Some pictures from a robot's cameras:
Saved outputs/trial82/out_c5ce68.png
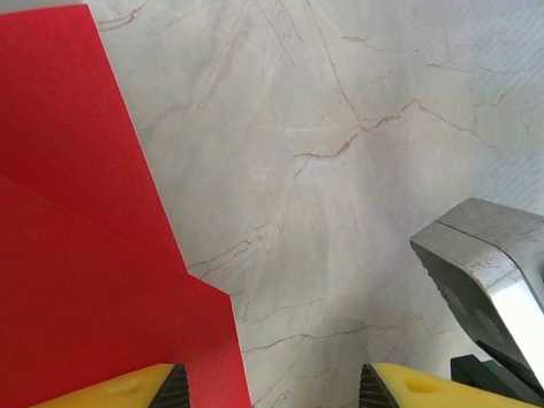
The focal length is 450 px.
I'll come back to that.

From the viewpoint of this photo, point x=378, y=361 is 16.3 cm away.
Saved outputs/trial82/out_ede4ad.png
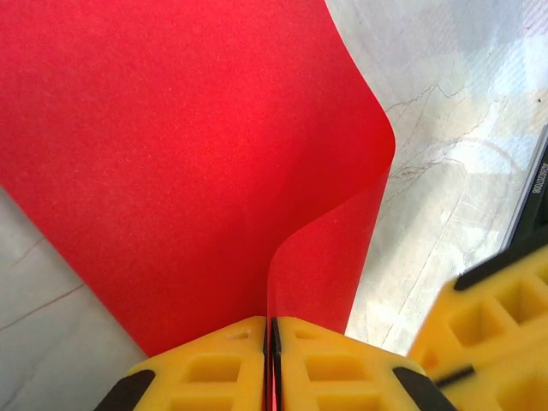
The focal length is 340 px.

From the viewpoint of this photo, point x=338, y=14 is 10.7 cm away.
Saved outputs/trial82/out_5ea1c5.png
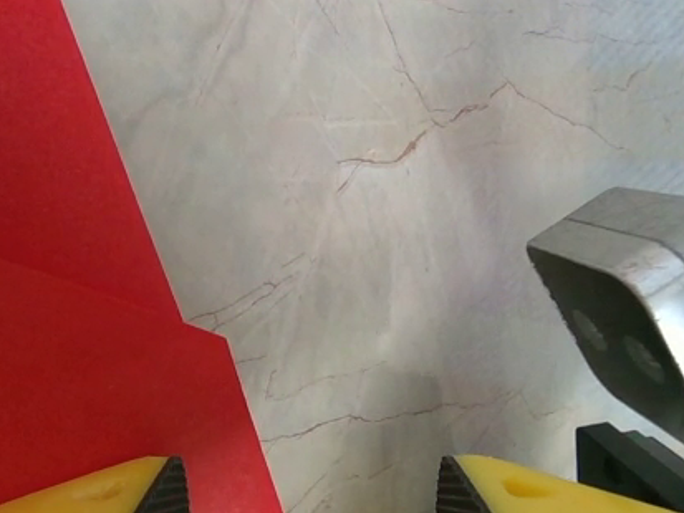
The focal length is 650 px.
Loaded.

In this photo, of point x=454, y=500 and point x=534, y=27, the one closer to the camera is point x=454, y=500.
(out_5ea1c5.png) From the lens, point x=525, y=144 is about 17.9 cm away.
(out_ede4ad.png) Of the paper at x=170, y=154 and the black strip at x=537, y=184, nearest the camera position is the paper.
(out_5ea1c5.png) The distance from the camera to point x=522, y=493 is 7.9 cm.
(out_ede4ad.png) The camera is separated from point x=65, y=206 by 6.0 cm.
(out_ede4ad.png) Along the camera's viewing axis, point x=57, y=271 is 6.1 cm out.
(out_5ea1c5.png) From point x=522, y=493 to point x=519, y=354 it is 11.4 cm.
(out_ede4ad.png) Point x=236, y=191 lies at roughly 8.5 cm from the camera.
